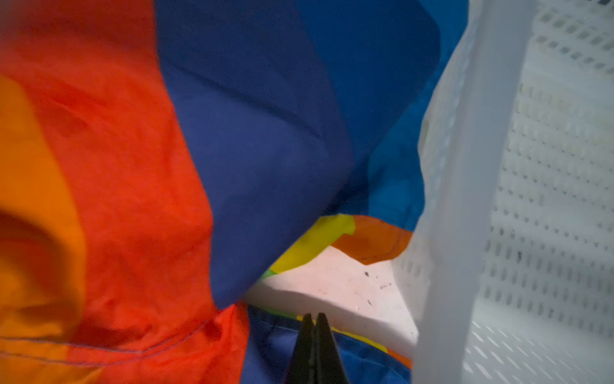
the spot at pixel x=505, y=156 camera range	181mm
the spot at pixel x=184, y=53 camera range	87mm
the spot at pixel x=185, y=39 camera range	88mm
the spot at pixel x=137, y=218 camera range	87mm
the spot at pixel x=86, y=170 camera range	83mm
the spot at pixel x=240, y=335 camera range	122mm
